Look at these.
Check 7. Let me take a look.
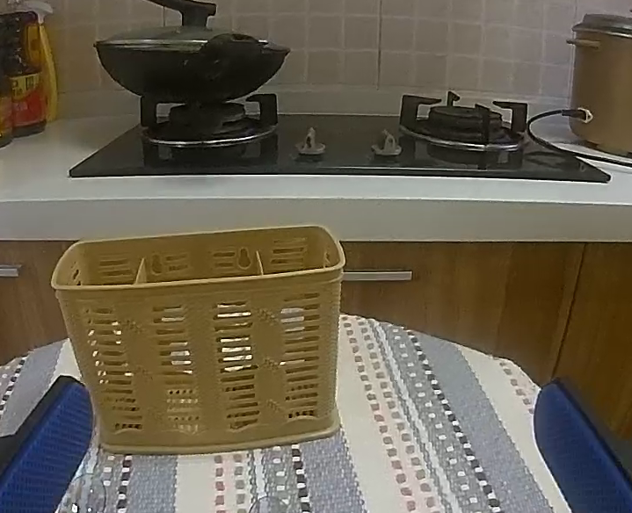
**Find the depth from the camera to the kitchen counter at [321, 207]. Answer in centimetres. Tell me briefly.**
Roughly 57.2 cm from the viewpoint.

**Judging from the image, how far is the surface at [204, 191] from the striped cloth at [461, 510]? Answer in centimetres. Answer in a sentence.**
They're about 41.7 cm apart.

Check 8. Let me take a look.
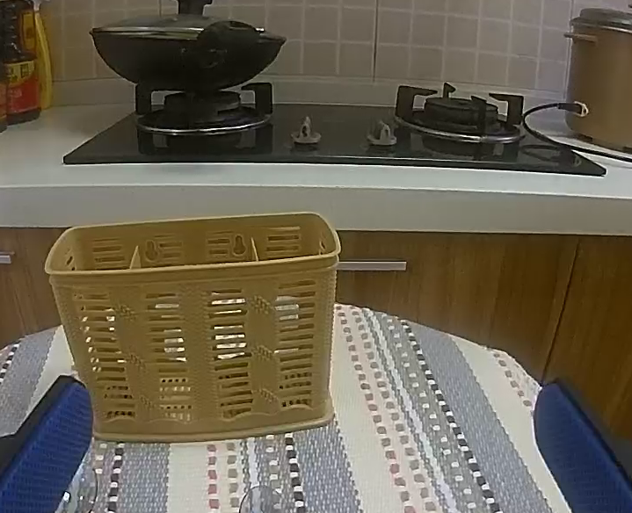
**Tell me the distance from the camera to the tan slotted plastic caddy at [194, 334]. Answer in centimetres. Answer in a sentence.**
Its depth is about 33.4 cm.

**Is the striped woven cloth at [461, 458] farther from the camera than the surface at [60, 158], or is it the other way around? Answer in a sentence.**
The surface at [60, 158] sits farther back.

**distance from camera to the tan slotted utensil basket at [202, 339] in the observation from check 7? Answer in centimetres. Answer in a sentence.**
I'd estimate 33.4 cm.

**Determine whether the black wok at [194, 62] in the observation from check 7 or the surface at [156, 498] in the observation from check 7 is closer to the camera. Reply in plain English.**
The surface at [156, 498] in the observation from check 7, by the look of it.

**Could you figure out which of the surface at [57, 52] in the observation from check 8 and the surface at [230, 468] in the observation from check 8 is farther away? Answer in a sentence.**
It's the surface at [57, 52] in the observation from check 8.

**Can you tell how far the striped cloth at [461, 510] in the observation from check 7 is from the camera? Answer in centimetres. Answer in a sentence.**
The striped cloth at [461, 510] in the observation from check 7 sits about 32.4 cm away.

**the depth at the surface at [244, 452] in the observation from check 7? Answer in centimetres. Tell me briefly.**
38.0 cm.

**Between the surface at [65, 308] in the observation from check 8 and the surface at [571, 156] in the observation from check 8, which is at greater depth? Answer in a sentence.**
The surface at [571, 156] in the observation from check 8 sits farther back.

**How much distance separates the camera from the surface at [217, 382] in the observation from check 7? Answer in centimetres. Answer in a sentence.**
It's about 35.2 cm away.

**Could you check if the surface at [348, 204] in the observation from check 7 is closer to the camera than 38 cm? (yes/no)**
no

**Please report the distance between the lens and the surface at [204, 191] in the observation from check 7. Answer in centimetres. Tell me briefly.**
About 58.4 cm from the camera.

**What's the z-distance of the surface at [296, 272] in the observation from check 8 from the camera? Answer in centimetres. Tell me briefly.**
Close to 32.8 cm.

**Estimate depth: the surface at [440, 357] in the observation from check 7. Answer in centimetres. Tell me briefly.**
47.4 cm.

